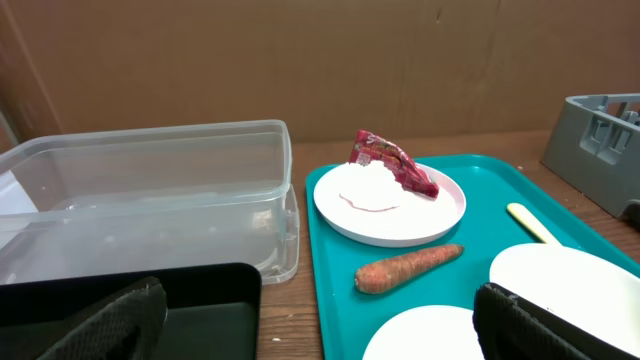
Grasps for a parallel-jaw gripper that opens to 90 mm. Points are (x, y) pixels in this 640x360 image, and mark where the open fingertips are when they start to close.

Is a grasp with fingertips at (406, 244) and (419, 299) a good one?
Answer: No

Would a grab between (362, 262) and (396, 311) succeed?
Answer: Yes

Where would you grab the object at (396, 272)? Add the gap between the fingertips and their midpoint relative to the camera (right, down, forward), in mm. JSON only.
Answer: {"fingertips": [[370, 257], [438, 292]], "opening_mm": 72, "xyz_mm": [78, 89, 309]}

